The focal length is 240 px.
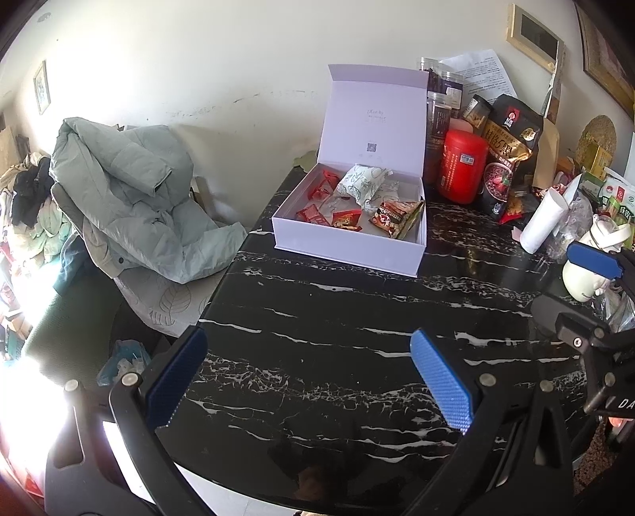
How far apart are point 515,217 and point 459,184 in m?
0.15

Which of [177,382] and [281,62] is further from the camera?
[281,62]

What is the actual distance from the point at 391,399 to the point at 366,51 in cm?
73.8

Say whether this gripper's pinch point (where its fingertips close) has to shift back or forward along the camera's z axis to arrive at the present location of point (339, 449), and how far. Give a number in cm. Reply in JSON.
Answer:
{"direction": "forward", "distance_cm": 4.8}

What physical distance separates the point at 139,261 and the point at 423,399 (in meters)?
0.76

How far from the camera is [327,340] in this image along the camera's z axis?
272 mm

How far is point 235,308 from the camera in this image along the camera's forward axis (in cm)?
31.2

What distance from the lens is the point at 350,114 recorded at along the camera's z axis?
47.3 centimetres

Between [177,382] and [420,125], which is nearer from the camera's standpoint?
[177,382]

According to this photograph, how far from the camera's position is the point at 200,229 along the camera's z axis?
82.5 centimetres

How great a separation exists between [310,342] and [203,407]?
0.486 feet

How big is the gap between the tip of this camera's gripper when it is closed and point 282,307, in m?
0.19

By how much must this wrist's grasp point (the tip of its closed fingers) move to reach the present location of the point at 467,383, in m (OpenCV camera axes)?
(0.054, 0.009, -0.069)

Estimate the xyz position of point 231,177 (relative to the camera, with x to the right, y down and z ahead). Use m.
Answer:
(-0.295, -0.288, 0.847)

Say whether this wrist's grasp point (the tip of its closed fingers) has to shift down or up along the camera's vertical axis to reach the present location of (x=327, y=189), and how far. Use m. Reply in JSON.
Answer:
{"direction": "up", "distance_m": 0.167}

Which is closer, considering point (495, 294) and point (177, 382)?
point (177, 382)

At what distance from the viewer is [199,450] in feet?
0.57

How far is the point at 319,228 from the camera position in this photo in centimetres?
33.6

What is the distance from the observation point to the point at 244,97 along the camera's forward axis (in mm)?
630

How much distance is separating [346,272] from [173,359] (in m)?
0.29

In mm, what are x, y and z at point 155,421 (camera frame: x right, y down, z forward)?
(-52, 56, 55)

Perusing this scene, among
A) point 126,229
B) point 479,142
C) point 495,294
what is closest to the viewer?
point 495,294

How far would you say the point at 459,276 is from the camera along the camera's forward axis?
12.87 inches

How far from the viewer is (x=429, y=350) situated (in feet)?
0.29

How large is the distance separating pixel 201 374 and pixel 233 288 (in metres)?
0.14

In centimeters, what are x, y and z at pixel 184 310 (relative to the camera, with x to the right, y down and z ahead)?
(-37.0, 16.6, 63.8)

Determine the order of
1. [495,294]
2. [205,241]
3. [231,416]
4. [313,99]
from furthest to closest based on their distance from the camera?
1. [205,241]
2. [313,99]
3. [495,294]
4. [231,416]
